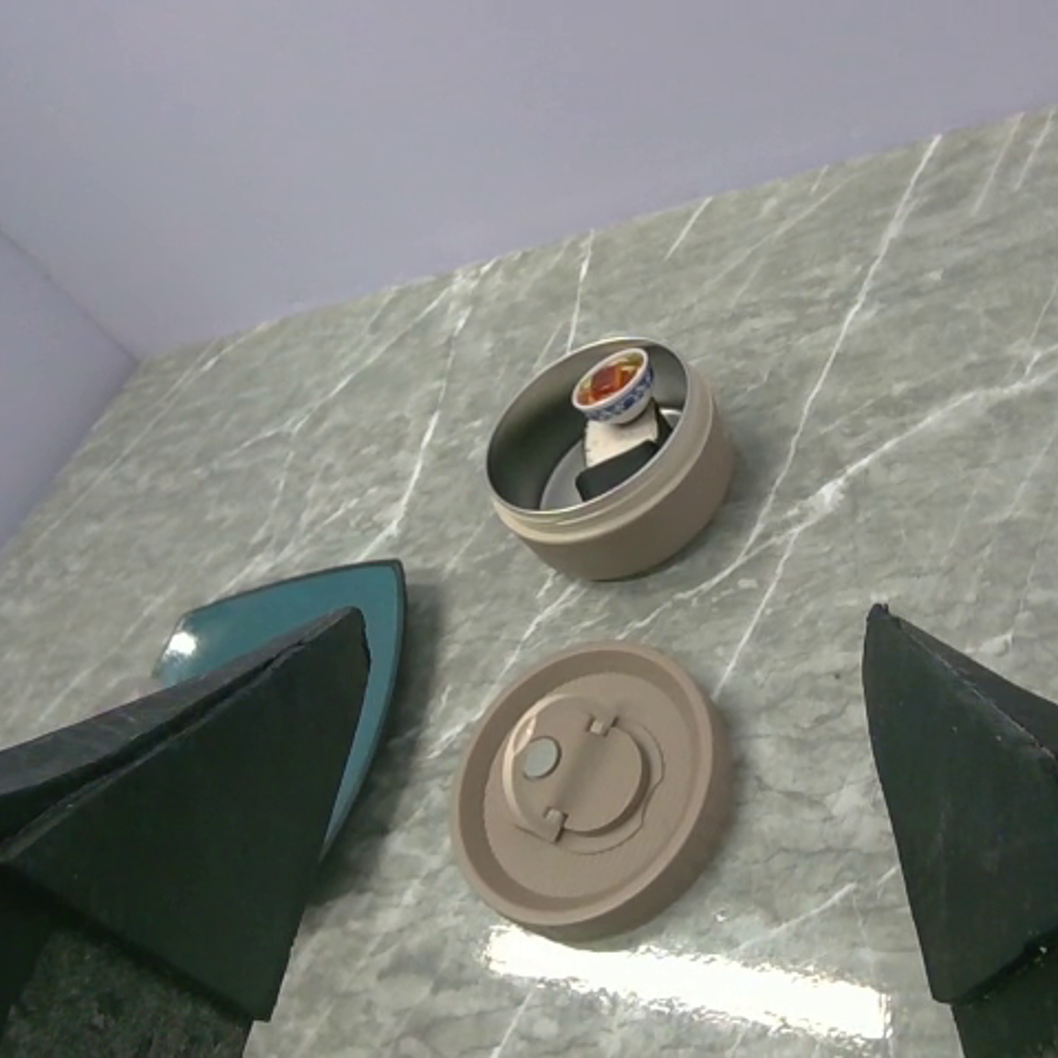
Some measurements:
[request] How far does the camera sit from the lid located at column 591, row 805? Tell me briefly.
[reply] Somewhere near 32.6 cm.
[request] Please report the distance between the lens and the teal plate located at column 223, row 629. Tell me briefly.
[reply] Close to 49.3 cm.
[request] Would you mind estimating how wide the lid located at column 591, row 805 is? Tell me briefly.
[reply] 11.1 cm, roughly.
